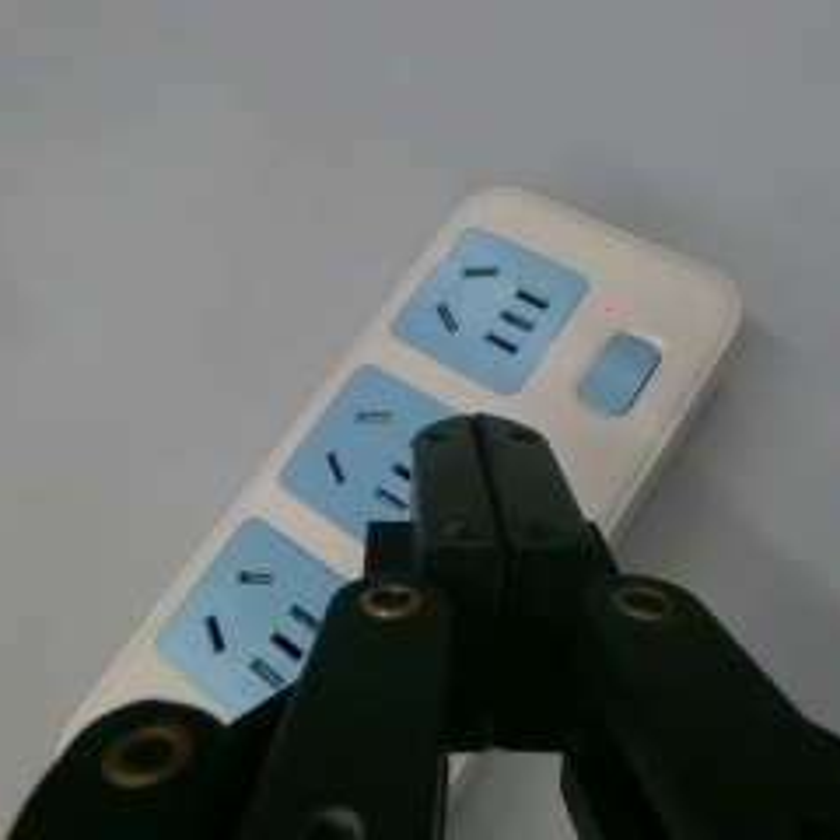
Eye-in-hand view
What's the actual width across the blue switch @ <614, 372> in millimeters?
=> 11 millimeters.
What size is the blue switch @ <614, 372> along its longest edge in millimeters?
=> 18 millimeters.
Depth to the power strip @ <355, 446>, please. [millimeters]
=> 164 millimeters.
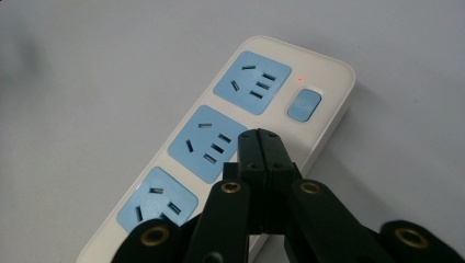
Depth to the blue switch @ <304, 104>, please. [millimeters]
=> 119 millimeters.
